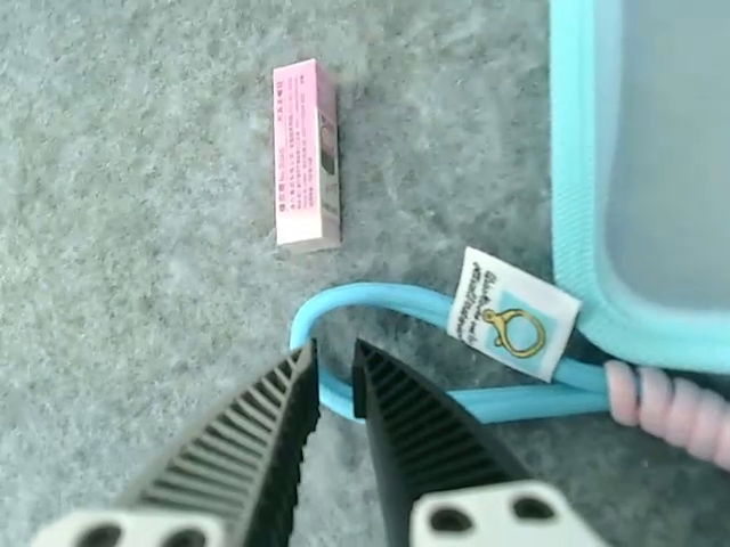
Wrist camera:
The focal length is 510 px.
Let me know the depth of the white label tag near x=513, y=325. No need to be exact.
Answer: 0.12 meters.
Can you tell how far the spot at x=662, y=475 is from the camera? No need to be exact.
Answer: 0.12 meters.
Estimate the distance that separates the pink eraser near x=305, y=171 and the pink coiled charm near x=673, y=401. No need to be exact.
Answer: 0.11 meters.
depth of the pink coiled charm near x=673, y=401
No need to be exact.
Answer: 0.11 meters.
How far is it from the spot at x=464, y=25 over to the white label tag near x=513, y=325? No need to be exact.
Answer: 0.09 meters.
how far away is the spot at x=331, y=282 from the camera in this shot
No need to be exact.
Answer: 0.16 meters.
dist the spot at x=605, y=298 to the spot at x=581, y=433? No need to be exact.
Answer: 0.04 meters.
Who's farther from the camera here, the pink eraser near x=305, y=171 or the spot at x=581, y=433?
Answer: The pink eraser near x=305, y=171.
